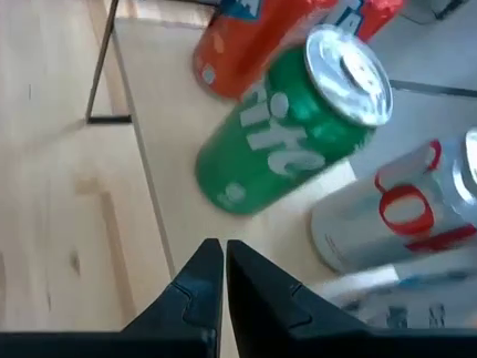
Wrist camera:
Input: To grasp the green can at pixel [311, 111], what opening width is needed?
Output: About 2.2 in.
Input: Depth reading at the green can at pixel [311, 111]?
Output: I'd estimate 6.5 in.
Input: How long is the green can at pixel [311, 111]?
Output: My estimate is 5.1 in.
